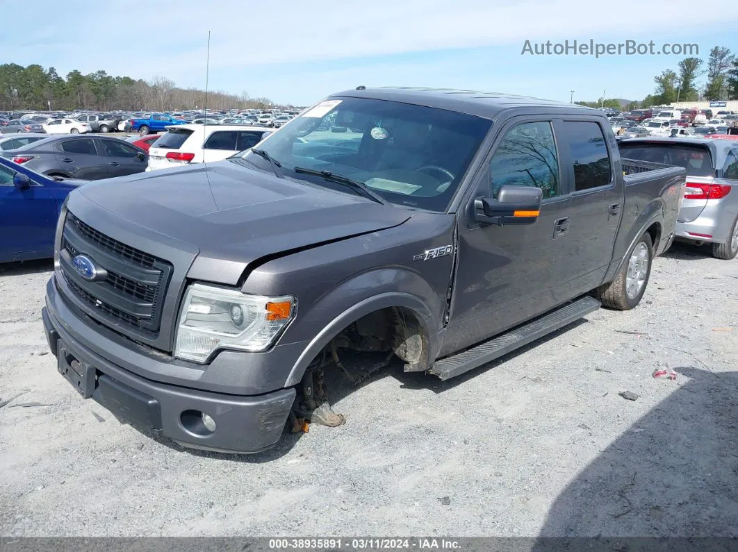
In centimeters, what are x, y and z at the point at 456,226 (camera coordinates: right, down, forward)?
(52, -30, 364)

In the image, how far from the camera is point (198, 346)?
2791 millimetres

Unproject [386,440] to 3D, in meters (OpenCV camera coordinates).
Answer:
(0.11, 0.98, 3.64)

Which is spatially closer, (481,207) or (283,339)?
(283,339)

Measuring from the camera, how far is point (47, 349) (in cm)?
462

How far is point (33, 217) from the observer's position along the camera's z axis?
6801 millimetres

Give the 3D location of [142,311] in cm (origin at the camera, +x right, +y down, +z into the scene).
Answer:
(-106, 17, 288)

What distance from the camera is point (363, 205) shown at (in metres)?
3.50

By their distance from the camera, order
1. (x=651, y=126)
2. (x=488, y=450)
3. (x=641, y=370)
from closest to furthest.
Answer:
(x=488, y=450)
(x=641, y=370)
(x=651, y=126)

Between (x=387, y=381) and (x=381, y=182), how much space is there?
4.75 feet

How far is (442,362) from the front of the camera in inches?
155

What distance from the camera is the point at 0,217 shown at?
21.6 ft

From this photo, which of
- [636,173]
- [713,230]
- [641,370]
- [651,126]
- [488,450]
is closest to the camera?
[488,450]

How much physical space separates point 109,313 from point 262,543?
1.35 metres

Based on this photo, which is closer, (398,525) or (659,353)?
(398,525)

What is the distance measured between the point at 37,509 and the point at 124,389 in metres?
0.70

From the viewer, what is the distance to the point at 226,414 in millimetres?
2809

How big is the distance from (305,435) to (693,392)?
2.97 metres

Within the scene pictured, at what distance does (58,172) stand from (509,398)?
1160 cm

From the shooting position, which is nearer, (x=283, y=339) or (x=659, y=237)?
(x=283, y=339)

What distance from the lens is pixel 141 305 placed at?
287 centimetres

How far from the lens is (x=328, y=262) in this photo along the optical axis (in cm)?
295

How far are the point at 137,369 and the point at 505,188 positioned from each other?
2253 millimetres
